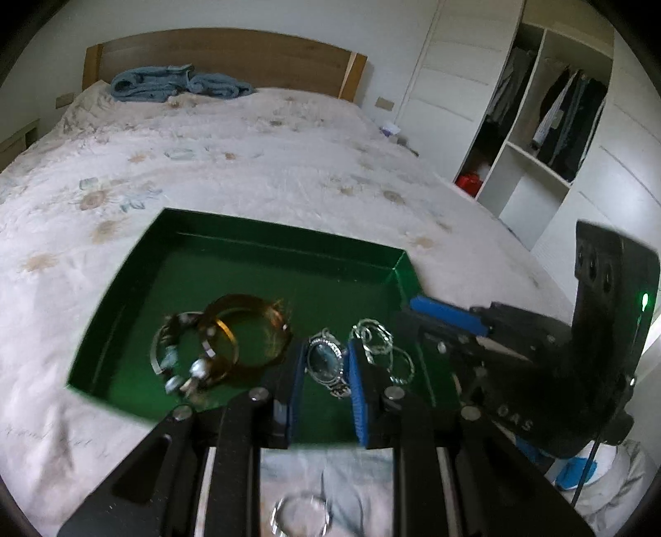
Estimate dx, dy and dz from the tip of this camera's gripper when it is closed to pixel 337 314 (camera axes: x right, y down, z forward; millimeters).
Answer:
(10, 1, 119)

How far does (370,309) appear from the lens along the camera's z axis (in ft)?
0.879

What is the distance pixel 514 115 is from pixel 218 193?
170.1cm

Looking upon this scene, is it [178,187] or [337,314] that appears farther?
[178,187]

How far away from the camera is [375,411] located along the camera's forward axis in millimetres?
73

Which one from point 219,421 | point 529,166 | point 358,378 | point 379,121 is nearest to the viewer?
point 219,421

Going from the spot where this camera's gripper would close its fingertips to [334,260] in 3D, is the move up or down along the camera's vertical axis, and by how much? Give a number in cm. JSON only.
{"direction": "up", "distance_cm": 5.6}

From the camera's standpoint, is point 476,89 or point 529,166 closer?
point 476,89

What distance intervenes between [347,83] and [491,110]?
97.3cm

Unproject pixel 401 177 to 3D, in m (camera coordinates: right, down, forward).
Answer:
(0.208, -0.285, 0.655)

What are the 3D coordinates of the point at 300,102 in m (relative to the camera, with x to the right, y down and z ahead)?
(-0.135, -0.872, 1.039)

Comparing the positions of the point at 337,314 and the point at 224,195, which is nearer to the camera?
the point at 337,314

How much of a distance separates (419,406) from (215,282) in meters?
0.217

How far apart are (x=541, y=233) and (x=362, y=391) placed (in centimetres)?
195.9

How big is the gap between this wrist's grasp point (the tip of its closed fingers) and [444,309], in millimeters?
85

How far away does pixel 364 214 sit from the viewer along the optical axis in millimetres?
408

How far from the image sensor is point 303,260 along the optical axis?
11.43 inches

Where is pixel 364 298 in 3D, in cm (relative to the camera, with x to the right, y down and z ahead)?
(4.1, 2.2, 27.7)

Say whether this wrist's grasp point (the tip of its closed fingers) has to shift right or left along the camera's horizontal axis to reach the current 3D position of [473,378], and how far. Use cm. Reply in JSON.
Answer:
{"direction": "right", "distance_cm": 6.8}

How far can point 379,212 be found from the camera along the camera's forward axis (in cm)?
43.1

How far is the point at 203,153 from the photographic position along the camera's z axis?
0.457m

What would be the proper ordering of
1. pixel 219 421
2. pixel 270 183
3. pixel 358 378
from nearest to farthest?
pixel 219 421, pixel 358 378, pixel 270 183

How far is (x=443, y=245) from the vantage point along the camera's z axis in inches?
16.16

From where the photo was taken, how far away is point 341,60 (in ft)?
3.989

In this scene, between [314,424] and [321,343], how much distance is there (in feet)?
0.275

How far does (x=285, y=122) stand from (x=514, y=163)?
1.497 m

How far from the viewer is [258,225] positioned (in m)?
0.270
